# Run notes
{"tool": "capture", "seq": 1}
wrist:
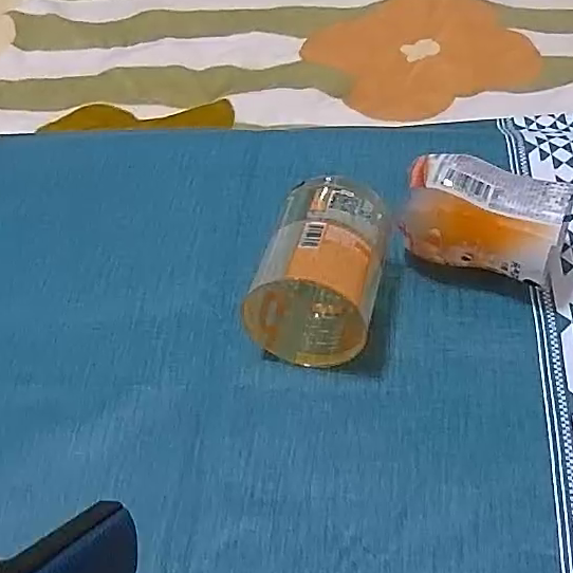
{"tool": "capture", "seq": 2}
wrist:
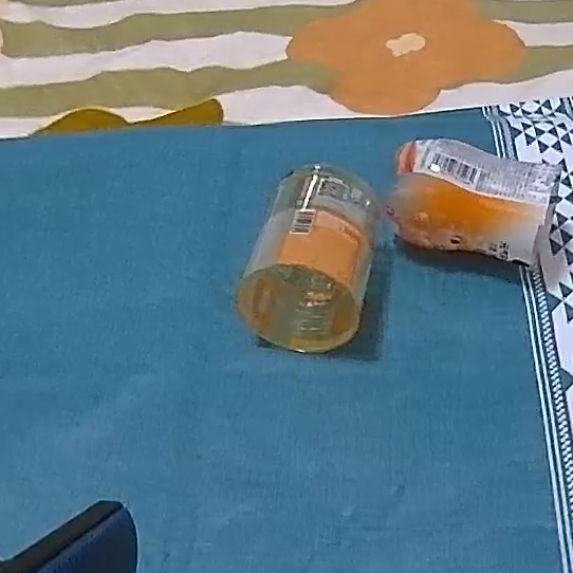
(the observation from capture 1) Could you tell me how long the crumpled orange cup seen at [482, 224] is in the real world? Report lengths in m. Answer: close to 0.080 m
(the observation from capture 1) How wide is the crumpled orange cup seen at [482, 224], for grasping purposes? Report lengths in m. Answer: Somewhere near 0.054 m.
